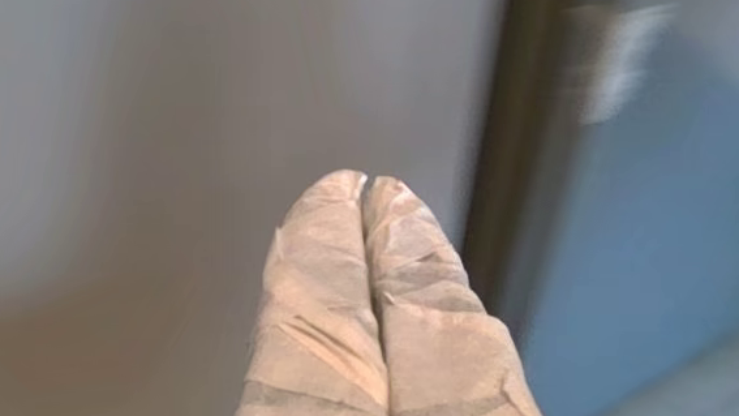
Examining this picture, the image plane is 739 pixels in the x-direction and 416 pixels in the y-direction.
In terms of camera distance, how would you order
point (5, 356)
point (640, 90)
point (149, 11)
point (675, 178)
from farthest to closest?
1. point (675, 178)
2. point (640, 90)
3. point (5, 356)
4. point (149, 11)

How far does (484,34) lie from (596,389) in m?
0.568

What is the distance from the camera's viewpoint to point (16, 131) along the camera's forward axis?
1.528ft

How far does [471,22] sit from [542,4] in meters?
0.065

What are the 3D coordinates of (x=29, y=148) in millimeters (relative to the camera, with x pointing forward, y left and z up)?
(478, 197, 35)

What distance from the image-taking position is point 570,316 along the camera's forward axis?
87.7 centimetres

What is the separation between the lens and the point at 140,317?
62.6 cm

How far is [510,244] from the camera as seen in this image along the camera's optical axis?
81.2cm

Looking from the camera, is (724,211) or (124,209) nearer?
(124,209)

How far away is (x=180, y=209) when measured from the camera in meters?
0.584

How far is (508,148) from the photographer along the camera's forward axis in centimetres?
77.0

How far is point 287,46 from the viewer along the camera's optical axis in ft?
1.815

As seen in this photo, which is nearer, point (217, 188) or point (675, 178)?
point (217, 188)

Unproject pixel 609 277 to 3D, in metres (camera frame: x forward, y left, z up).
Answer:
(0.867, -0.230, -0.068)

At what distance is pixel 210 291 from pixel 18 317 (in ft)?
0.502

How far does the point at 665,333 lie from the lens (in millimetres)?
1076

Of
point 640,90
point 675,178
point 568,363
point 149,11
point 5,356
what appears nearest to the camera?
point 149,11

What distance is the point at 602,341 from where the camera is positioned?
972 mm

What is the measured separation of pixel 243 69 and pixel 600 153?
309 millimetres

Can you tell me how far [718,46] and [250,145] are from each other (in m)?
0.377

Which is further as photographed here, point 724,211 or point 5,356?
point 724,211

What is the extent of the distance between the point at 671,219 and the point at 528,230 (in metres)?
0.171

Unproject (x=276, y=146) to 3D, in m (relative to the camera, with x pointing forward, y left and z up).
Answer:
(0.602, 0.068, 0.043)
